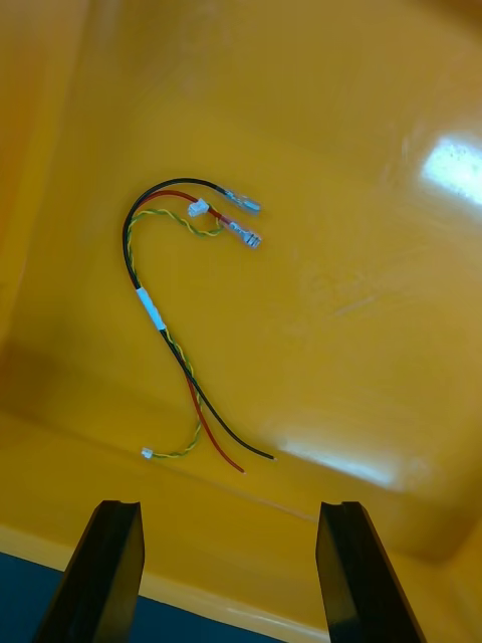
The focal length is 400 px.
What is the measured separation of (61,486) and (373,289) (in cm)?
18.8

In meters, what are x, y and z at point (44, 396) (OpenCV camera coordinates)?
(-0.105, 0.042, 0.221)

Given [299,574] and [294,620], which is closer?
[294,620]

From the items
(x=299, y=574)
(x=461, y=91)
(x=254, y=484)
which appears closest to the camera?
(x=461, y=91)

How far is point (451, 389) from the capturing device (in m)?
0.217

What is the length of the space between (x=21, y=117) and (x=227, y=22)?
0.092m

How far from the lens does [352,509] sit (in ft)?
0.324

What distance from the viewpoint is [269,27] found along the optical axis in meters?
0.162

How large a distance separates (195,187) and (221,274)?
0.043 m

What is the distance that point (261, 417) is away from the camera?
223mm

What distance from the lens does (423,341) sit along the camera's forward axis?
20.7cm

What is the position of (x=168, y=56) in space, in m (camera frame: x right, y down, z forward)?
(-0.027, -0.112, 0.166)

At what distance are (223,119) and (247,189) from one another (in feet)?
0.104

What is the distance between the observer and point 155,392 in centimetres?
21.9

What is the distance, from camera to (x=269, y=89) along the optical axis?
170 millimetres

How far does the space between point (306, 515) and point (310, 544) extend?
17mm

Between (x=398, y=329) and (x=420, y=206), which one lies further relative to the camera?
(x=398, y=329)

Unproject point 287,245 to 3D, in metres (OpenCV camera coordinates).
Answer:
(0.027, -0.036, 0.192)

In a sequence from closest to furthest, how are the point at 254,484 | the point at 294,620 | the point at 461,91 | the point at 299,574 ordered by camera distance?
the point at 461,91, the point at 294,620, the point at 299,574, the point at 254,484

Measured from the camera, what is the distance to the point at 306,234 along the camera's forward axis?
0.623 feet

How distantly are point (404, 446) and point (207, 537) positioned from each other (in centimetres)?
12.2

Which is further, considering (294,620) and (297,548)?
(297,548)

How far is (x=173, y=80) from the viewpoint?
16.9 cm
